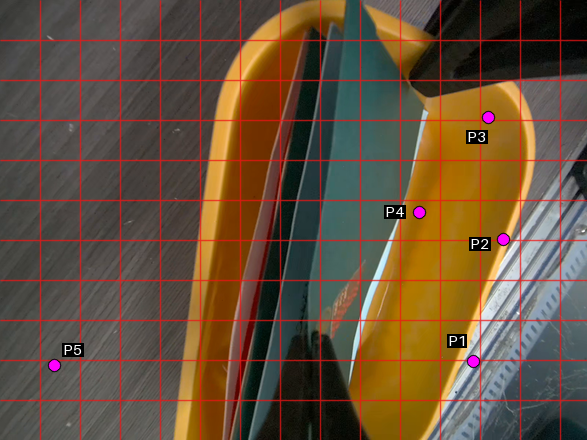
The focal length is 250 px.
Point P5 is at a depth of 6.4 inches.
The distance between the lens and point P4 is 7.4 inches.
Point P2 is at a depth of 5.3 inches.
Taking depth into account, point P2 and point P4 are 2.3 inches apart.
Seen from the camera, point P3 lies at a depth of 5.0 inches.
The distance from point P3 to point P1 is 10.2 inches.
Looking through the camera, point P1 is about 10.5 inches away.
